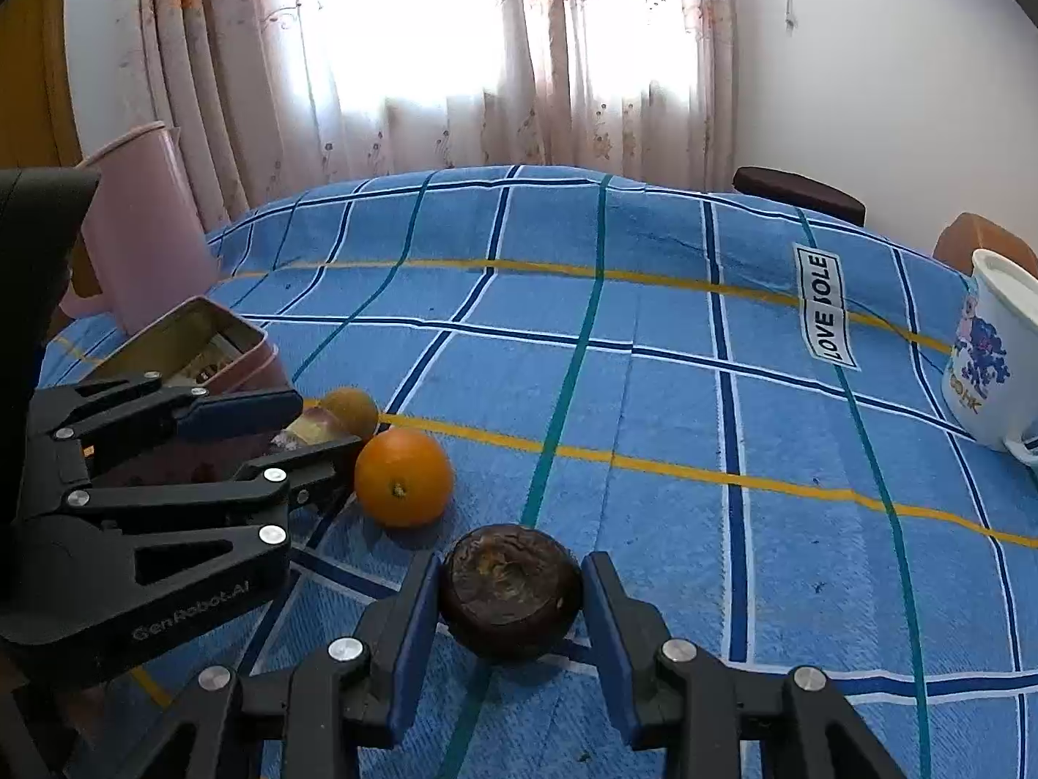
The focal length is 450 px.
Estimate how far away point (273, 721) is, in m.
0.061
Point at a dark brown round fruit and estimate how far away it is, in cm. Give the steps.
Pixel: (512, 589)
Edge pixels: (451, 551), (565, 632)
Size in the image = sqrt((565 - 451)^2 + (632 - 551)^2) = 140 px
True size: about 3.7 cm
Distance from the camera = focal length * true size / size in the image = 450 * 3.7 / 140 = 11.9 cm
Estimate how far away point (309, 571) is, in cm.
14.8
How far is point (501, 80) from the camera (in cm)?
99.0
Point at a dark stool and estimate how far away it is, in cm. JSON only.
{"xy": [781, 185], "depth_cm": 133.1}
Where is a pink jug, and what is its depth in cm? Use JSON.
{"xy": [146, 245], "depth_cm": 31.0}
